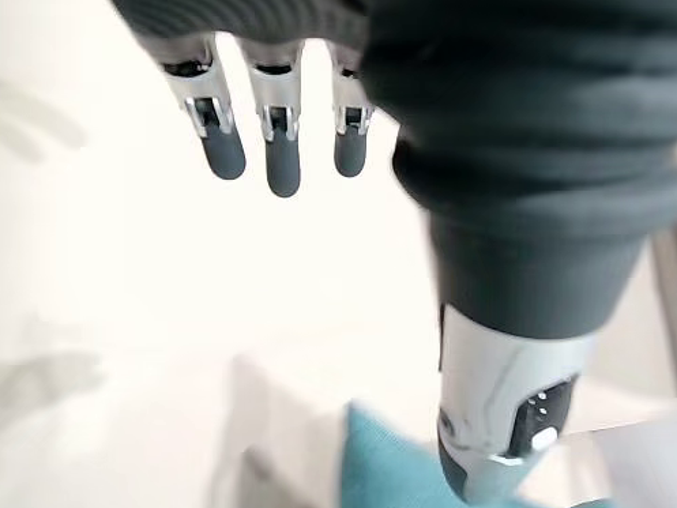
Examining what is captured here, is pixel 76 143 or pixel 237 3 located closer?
pixel 237 3

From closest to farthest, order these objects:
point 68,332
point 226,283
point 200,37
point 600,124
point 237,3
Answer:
point 600,124 < point 237,3 < point 200,37 < point 68,332 < point 226,283

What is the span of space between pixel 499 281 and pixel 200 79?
10.2cm

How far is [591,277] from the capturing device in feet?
0.20

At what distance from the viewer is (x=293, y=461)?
0.31 m

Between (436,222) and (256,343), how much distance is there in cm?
26.3

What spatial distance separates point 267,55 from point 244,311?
22.1cm

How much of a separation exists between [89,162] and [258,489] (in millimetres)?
236

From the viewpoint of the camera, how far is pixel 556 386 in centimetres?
7.2

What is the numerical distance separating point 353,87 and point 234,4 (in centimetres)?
5.5

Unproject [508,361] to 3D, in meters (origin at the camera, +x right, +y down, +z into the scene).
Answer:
(0.029, 0.019, 0.069)

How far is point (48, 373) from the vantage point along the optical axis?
0.708 ft

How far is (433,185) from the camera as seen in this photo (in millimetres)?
61

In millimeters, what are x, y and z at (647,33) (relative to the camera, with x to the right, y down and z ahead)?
(33, -24, 44)

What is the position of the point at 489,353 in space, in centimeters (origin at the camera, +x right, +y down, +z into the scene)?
(2.6, 1.7, 7.0)

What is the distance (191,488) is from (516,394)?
0.788 ft

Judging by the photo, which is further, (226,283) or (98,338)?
(226,283)

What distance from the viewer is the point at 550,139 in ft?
0.17

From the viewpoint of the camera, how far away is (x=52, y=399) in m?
0.21

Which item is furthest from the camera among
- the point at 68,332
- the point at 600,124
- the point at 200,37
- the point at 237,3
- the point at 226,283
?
the point at 226,283

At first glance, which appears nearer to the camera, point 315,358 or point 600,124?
point 600,124

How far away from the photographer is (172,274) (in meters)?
0.27

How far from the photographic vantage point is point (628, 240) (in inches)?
2.32
